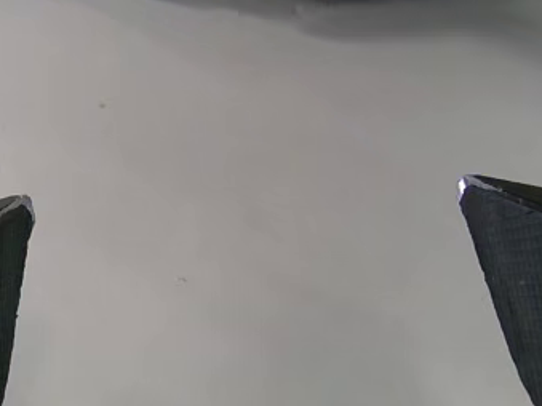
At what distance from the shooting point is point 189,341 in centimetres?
14.4

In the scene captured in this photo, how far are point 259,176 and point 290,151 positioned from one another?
1.2 cm

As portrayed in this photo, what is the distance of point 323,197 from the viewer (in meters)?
0.168

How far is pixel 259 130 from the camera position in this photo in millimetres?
180

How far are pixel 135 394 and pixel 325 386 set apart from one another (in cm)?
4.1

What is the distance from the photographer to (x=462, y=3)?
0.216 meters

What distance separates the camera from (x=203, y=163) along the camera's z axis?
0.564 feet

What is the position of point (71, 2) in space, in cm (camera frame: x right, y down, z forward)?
(-7.0, -7.0, 20.8)

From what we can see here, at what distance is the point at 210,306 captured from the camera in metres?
0.149

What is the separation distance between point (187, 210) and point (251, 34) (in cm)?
7.1

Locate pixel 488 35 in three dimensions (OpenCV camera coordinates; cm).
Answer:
(6.9, -5.4, 20.7)

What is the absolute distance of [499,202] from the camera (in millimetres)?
98

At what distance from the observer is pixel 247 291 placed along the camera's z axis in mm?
152

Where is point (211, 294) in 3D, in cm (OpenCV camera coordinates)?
(-1.4, 2.1, 15.0)

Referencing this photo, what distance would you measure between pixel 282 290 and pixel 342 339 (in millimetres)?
18

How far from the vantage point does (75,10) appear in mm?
206

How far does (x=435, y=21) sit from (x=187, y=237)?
0.371 ft
